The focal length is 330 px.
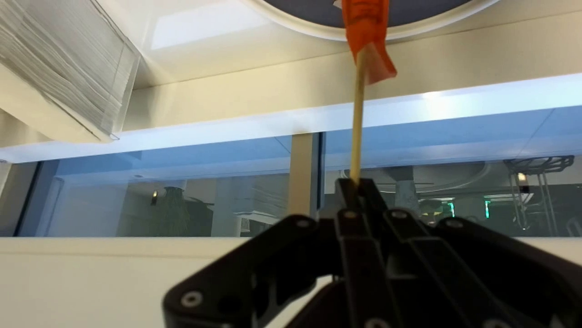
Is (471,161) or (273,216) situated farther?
(273,216)

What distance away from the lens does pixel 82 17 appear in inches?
19.10

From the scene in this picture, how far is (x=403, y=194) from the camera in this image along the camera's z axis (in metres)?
1.162

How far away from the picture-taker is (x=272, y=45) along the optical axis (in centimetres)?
57.5

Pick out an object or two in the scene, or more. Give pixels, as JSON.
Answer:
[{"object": "thin wooden stirrer", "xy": [358, 118]}]

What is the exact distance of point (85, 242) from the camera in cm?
74.6

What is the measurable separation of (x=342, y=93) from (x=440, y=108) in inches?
6.43

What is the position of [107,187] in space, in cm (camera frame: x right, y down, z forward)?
(-64.9, 7.6, 116.8)

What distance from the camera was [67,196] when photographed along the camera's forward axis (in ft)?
3.565

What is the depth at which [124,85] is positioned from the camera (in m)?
0.578

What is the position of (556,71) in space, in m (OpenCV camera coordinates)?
(0.366, -0.130, 0.464)

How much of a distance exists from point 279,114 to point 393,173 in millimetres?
622

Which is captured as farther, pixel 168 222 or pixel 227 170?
pixel 168 222

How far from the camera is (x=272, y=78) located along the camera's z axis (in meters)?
0.617

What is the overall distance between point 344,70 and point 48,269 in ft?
2.553

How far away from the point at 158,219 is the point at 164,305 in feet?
4.220

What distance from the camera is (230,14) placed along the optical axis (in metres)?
0.519
